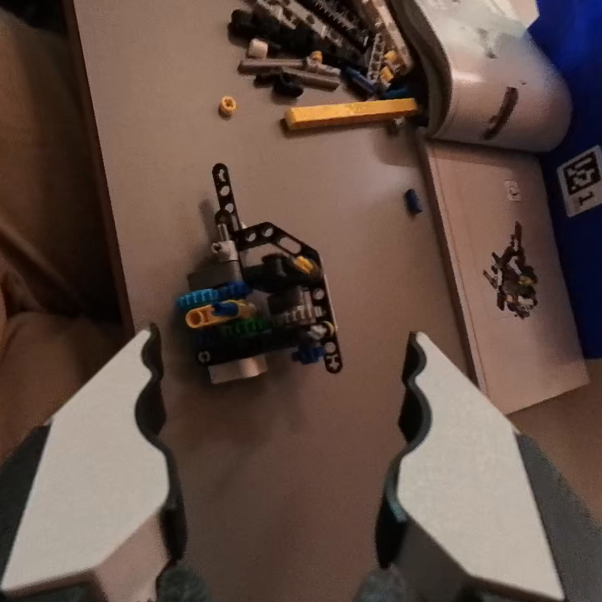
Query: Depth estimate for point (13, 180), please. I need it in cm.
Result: 21.9
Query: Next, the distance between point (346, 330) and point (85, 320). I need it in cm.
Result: 15.7
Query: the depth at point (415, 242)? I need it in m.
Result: 0.267
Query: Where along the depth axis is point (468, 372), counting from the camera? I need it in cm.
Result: 26.1
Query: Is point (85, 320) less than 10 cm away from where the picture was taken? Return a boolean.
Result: False
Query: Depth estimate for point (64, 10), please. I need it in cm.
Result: 20.1
